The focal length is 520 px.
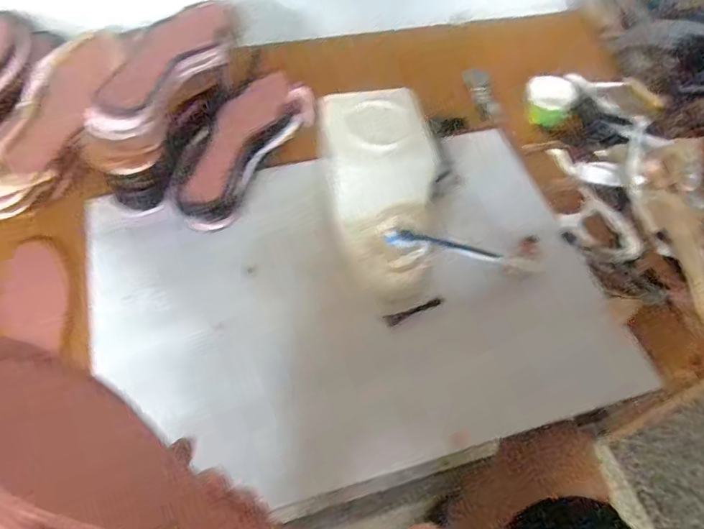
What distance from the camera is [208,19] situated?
0.59 m

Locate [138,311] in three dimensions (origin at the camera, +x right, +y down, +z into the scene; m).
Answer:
(-0.210, 0.046, 0.506)

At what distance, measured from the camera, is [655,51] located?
0.71 metres

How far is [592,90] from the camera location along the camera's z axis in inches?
28.70

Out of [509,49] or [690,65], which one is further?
[509,49]

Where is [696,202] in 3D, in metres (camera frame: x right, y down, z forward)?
(0.393, -0.071, 0.588)

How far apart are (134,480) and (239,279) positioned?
0.881ft

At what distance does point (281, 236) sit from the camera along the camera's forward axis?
1.811 ft

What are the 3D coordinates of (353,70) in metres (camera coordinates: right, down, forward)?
(0.003, -0.275, 0.729)

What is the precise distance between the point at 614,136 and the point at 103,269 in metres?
0.62

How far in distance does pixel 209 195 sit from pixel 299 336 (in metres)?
0.17

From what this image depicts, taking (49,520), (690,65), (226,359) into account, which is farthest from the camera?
(690,65)

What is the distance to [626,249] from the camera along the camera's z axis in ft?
1.89

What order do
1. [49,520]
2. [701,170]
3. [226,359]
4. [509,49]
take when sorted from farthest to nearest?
[509,49]
[701,170]
[226,359]
[49,520]

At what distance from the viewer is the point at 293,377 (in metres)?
0.50

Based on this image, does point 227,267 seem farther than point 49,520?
Yes

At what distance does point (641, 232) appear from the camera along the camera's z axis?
58.5 centimetres

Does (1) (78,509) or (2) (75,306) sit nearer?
(1) (78,509)

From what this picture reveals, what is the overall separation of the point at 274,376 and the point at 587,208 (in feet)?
1.38

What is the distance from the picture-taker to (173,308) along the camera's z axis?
51.3cm

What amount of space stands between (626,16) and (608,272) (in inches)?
16.75

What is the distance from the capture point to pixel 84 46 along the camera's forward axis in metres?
0.60

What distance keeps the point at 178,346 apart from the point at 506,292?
34.8 centimetres
